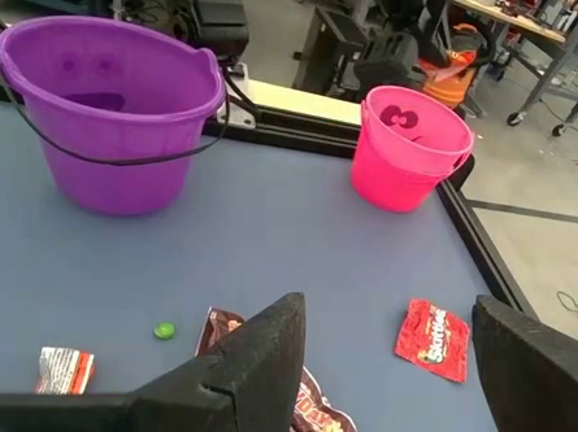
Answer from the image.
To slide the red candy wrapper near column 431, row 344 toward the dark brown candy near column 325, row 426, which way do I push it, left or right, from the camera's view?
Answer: Left
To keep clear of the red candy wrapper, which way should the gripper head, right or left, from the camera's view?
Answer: Left
